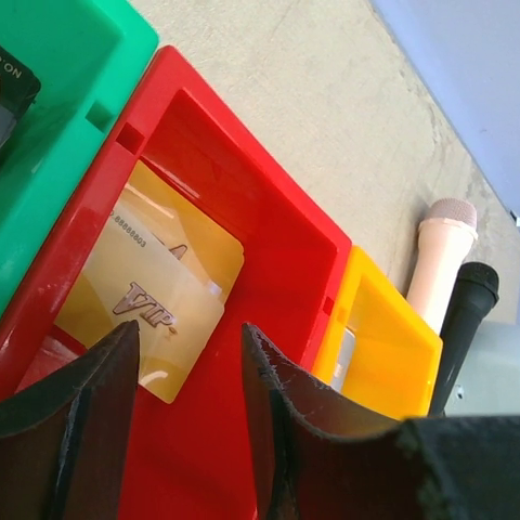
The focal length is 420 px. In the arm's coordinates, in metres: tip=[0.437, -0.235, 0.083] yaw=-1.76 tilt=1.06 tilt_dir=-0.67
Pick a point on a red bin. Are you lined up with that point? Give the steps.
Red bin: at (189, 470)
Spot straight below the gripper: (133, 324)
Gap right in the picture ≈ 0.022 m
Gap up in the picture ≈ -0.064 m
Picture right, in the arm's axes = (cos(yaw), sin(yaw)) = (cos(-1.76), sin(-1.76)) = (-0.188, -0.982)
Picture up, in the arm's axes = (-sin(yaw), cos(yaw)) = (0.982, -0.188)
Move = gap right * picture right + gap up * picture up = 0.022 * (-0.188, -0.982) + (-0.064) * (0.982, -0.188) = (-0.067, -0.010) m
Goal = tip + move = (0.437, -0.235) + (-0.067, -0.010) = (0.370, -0.245) m
Distance to move = sqrt((-0.067)^2 + (-0.010)^2) = 0.068 m
Lined up (within 0.02 m)? 0.068 >= 0.02, so no
